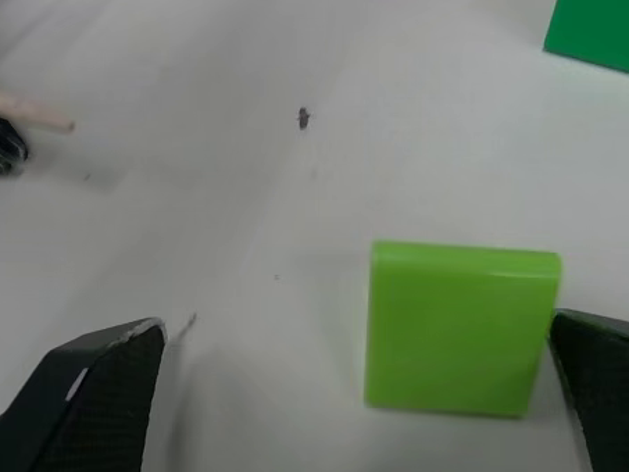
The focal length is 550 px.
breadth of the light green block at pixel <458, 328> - 3 cm.
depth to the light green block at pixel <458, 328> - 9 cm.
